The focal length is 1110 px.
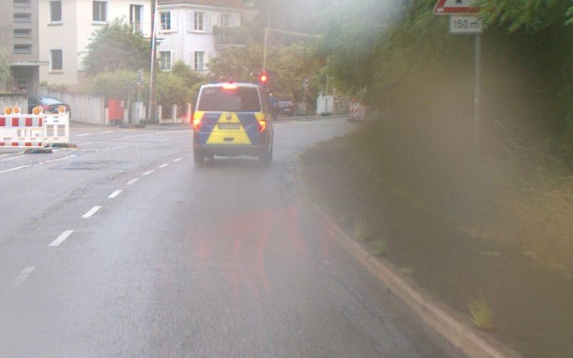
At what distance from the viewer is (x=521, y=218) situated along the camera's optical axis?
11.6m

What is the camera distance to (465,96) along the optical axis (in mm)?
17220

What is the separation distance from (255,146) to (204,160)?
1280 mm

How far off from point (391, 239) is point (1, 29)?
169 ft

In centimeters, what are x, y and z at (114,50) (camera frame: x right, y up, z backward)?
(-1036, 739, -6627)

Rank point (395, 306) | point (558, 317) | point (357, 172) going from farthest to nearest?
1. point (357, 172)
2. point (395, 306)
3. point (558, 317)

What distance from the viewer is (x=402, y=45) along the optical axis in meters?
18.2

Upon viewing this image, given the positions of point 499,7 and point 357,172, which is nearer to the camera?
point 499,7

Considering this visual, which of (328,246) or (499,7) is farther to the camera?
(499,7)

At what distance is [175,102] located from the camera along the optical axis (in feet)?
210

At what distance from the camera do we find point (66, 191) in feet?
62.8

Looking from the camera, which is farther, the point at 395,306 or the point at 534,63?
the point at 534,63

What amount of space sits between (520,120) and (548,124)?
1.41 ft

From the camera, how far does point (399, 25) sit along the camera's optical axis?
57.5ft

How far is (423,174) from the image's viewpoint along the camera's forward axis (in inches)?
668

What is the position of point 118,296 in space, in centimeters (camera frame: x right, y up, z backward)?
(-135, -91, -896)

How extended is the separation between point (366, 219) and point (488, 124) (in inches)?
188

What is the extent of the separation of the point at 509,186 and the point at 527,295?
4.91 metres

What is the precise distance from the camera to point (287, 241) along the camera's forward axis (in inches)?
513

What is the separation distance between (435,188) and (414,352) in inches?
353

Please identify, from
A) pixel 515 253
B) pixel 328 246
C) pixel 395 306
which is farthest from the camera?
pixel 328 246

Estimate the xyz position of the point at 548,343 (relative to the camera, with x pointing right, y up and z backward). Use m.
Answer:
(1.56, -0.94, -6.95)

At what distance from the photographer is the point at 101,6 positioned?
7197cm
